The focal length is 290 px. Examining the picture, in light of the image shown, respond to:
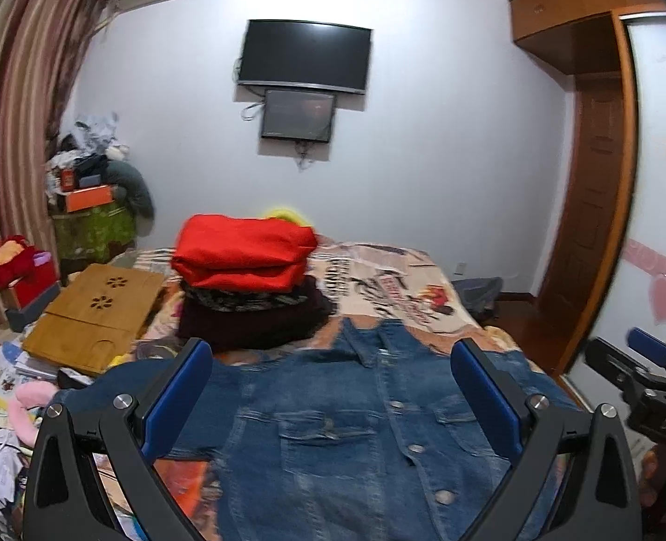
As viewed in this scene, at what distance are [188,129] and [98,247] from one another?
0.863 meters

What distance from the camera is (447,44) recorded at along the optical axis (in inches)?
50.26

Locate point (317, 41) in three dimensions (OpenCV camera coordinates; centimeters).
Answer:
(-8.3, -125.5, 120.0)

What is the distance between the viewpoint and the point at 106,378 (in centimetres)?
35.9

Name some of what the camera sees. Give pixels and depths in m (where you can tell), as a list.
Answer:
- blue denim jacket (340, 430): 0.340 m
- wooden lap desk (98, 314): 0.582 m
- wardrobe (592, 183)
- patterned bedspread (401, 281): 0.913 m

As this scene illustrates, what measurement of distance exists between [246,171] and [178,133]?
0.510m

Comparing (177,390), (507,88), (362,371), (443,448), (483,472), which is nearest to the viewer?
(177,390)

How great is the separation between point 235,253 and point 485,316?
179.1cm

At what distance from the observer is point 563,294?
167.9 cm

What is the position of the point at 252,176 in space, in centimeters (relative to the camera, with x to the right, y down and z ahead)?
(-46.8, -54.5, 155.8)

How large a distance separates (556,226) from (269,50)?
243.1 cm

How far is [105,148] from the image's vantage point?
3.855 feet

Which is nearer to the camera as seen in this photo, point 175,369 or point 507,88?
point 175,369

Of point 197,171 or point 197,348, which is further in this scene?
point 197,171

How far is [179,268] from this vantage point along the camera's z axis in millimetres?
388

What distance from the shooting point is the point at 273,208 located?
1.649 meters

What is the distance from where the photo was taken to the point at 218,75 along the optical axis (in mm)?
1276

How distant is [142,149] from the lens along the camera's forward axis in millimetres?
1388
